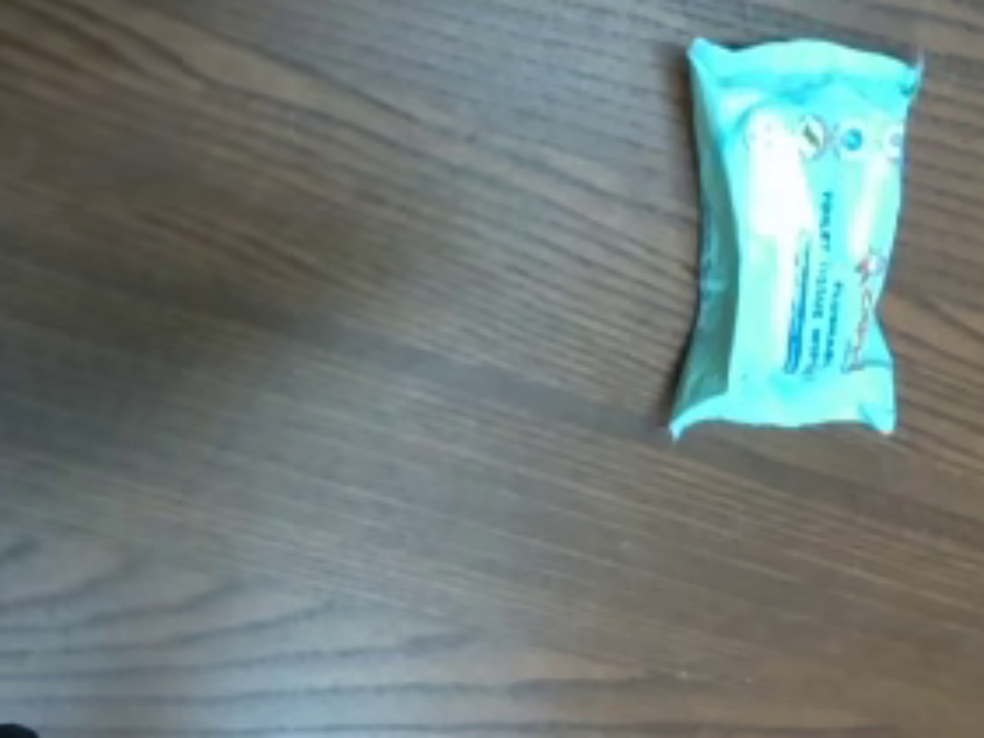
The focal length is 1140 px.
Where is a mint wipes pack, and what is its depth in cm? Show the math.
Pixel: (796, 103)
Edge pixels: (785, 423), (806, 43)
Span in the image = sqrt((806 - 785)^2 + (423 - 43)^2) = 381 px
Actual span ≈ 12.3 cm
Distance = focal length * actual span / span in the image = 1140 * 12.3 / 381 = 36.8 cm
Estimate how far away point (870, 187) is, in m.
0.360
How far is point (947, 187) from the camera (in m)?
0.396
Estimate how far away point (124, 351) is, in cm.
34.0
